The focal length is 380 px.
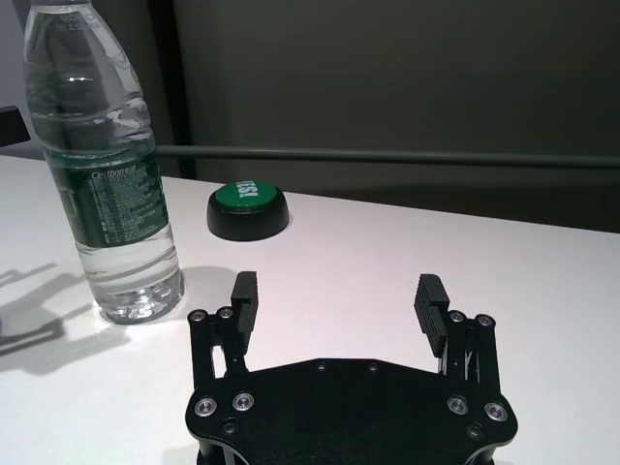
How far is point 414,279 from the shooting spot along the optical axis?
0.329 meters

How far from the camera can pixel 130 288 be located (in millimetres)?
258

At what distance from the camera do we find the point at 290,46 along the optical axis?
817 mm

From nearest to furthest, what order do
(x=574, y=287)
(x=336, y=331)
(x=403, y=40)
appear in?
1. (x=336, y=331)
2. (x=574, y=287)
3. (x=403, y=40)

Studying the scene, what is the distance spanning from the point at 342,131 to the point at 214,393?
0.855 m

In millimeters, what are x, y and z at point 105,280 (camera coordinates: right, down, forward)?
(-137, 29, 251)

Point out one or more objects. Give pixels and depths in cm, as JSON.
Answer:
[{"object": "low round black button", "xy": [249, 209], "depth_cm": 37.1}]

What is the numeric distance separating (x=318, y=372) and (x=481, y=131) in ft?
2.910

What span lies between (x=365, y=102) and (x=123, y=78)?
724mm

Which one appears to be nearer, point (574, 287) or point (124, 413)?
point (124, 413)

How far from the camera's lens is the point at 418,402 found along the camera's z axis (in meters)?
0.102

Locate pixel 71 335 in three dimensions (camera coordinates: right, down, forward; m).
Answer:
(-0.172, 0.071, 0.270)

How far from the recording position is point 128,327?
0.276m

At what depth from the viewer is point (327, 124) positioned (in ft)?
2.945

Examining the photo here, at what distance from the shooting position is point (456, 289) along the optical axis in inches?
12.54

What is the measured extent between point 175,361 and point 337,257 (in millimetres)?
169

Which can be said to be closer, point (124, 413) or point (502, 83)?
point (124, 413)

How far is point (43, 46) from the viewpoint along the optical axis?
186mm
